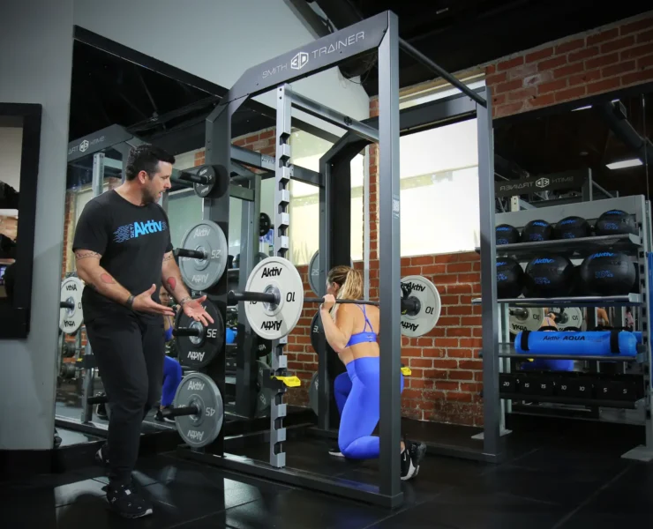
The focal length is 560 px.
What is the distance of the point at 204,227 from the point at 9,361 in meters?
1.31

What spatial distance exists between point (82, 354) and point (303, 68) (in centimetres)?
220

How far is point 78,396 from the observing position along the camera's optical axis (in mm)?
3461

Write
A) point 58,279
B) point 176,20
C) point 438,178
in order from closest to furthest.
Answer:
point 58,279
point 176,20
point 438,178

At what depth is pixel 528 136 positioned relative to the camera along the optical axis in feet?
16.3

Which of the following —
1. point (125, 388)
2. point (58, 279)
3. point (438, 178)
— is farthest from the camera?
point (438, 178)

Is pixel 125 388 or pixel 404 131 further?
pixel 404 131

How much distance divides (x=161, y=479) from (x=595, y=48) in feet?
13.7

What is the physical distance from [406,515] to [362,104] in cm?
399

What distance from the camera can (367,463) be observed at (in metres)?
3.34

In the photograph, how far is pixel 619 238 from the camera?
351 centimetres

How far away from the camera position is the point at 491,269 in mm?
3451

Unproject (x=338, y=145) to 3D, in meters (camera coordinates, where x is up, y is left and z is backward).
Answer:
(0.91, -0.09, -4.28)

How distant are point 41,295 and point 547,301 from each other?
317 cm

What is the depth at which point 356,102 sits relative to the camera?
5324 mm

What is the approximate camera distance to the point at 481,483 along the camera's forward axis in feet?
9.43

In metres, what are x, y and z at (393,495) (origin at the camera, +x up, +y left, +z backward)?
(-1.02, -0.29, -2.47)

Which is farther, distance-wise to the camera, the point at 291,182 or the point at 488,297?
the point at 291,182

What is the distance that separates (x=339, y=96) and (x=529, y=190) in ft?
6.40

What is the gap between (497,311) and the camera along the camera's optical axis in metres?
3.50

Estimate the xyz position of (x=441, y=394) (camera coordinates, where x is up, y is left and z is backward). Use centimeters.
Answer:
(-109, -96, -466)

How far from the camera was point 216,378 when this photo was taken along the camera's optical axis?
3.38 m
